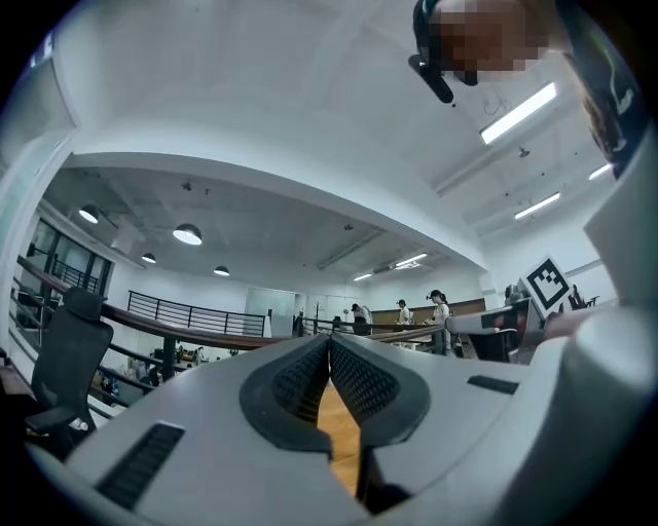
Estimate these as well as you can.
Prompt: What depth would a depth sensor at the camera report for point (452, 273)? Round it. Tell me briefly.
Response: In this image, the depth of point (452, 273) is roughly 15 ft.

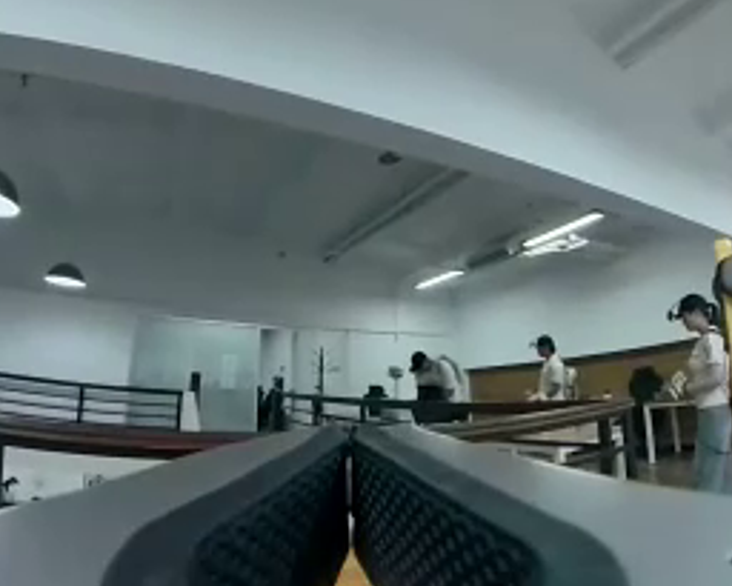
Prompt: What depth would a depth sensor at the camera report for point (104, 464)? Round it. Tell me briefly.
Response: In this image, the depth of point (104, 464) is roughly 23 ft.

